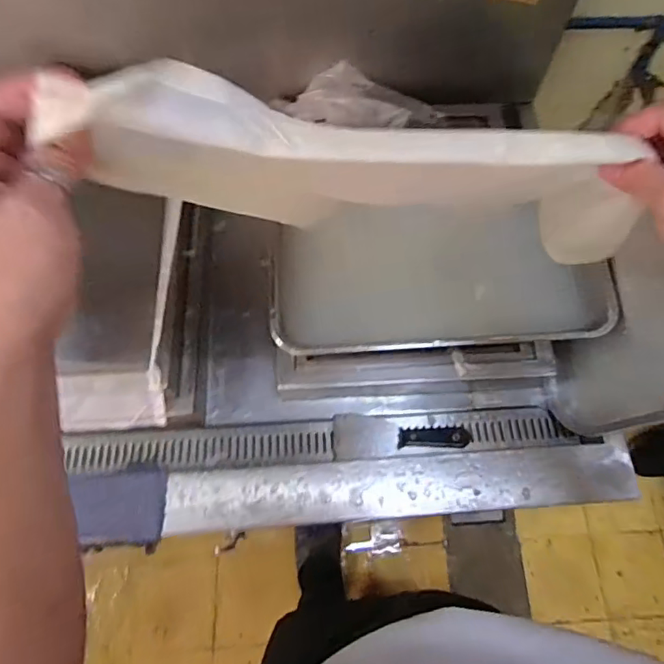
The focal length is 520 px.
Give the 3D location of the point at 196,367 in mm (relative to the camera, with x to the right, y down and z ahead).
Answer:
(-202, 50, 796)

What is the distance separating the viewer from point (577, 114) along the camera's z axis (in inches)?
54.04

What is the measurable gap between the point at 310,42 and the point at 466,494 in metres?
0.887

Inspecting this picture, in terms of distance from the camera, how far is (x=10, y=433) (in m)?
0.294

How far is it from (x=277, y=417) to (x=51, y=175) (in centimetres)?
61.5

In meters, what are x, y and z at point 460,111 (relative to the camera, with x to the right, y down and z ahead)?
(0.250, -0.430, 0.974)

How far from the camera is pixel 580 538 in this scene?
1.560 metres

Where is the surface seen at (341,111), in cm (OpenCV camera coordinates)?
(1.6, -38.3, 87.5)

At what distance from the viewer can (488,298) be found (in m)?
0.801

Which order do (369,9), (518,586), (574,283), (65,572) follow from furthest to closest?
(518,586) > (369,9) > (574,283) > (65,572)

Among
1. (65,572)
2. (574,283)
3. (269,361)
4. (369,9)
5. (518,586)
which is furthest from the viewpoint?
(518,586)

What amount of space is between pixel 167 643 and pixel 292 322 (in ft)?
3.602

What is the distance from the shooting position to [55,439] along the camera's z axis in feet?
1.061

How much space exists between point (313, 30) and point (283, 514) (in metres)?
0.890

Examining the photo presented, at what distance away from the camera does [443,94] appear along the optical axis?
1.035 m

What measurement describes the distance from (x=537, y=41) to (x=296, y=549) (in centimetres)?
133.9

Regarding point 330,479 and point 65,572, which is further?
point 330,479

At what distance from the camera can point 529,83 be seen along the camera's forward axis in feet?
3.080

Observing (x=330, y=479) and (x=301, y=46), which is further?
(x=301, y=46)

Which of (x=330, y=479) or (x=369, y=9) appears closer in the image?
(x=330, y=479)

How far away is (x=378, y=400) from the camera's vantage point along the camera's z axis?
0.855 meters

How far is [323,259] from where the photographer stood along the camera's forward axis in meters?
0.769

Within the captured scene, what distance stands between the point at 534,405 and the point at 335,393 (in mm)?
323
